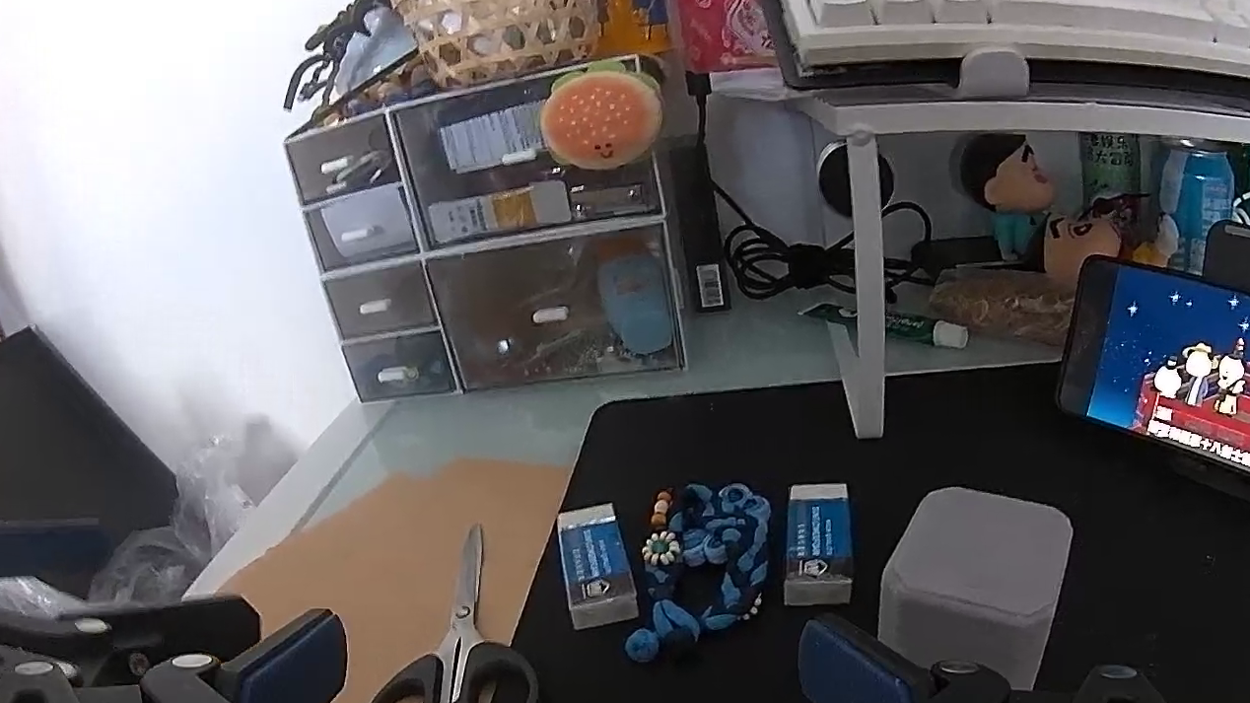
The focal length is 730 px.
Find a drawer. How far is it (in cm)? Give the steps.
Position in the image: (557, 306)
Opposite edges: (445, 325), (670, 294)
Size in the image = sqrt((670 - 445)^2 + (325 - 294)^2) = 227 px
Actual size: about 14.1 cm
Depth = focal length * actual size / size in the image = 730 * 14.1 / 227 = 45.3 cm
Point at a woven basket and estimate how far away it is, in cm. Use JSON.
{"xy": [497, 12], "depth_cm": 32.6}
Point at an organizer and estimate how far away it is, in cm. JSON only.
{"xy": [475, 261], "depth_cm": 42.8}
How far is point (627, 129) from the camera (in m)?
0.344
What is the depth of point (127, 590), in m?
0.623
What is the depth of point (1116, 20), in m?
0.195
